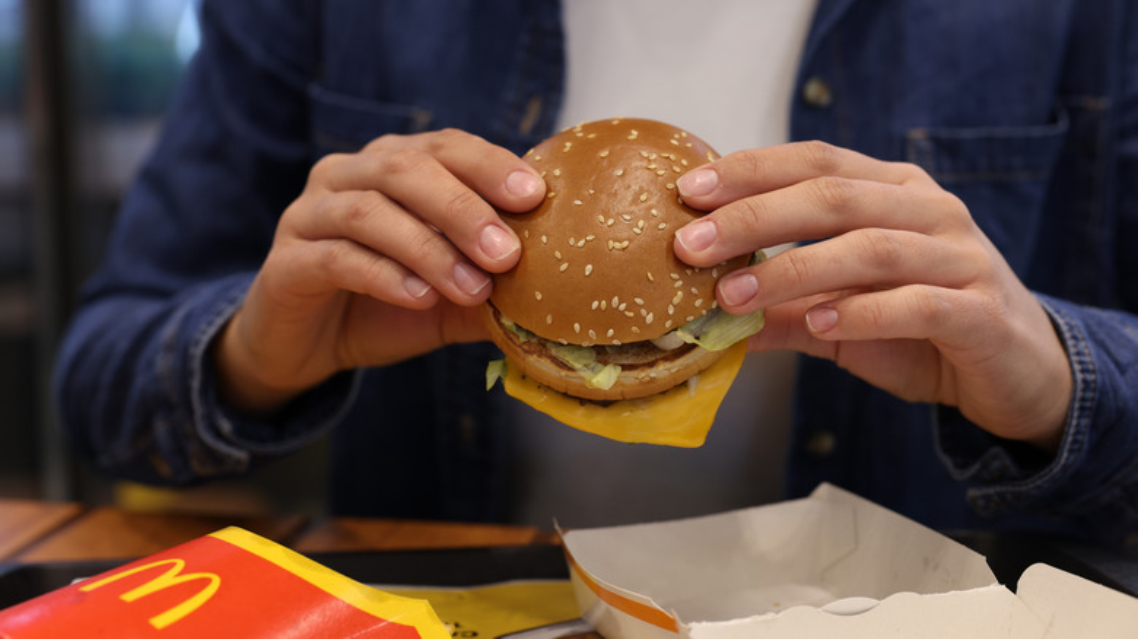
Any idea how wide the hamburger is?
0.10 meters
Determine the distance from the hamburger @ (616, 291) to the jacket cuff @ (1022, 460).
0.17 meters
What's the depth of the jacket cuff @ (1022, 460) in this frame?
0.46 meters
